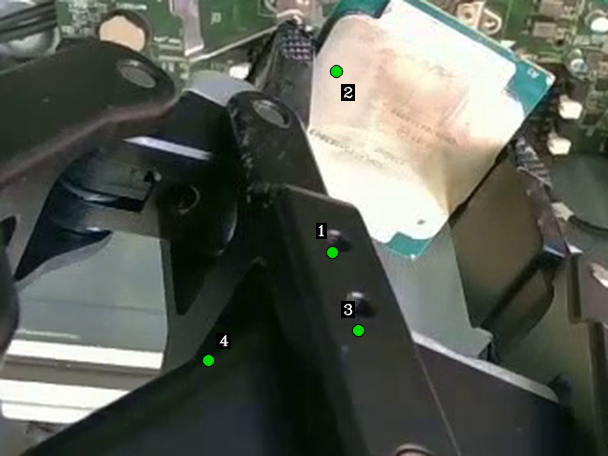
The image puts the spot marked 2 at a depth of 14 cm.
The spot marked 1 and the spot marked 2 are 6 cm apart.
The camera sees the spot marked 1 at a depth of 8 cm.
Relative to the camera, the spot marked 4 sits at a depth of 8 cm.
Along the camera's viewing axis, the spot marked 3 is 7 cm out.
